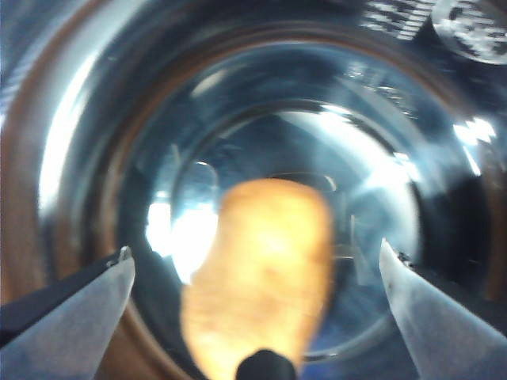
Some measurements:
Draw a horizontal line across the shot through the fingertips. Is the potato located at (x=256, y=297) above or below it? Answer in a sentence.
In the shot, the potato located at (x=256, y=297) is below the fingertips.

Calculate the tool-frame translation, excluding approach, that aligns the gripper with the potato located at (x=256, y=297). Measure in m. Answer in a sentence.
To aim the arm at the potato located at (x=256, y=297), jog it 0.001 m left and 0.007 m down.

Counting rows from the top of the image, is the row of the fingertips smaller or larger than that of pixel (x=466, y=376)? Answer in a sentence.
The row number is smaller for the fingertips.

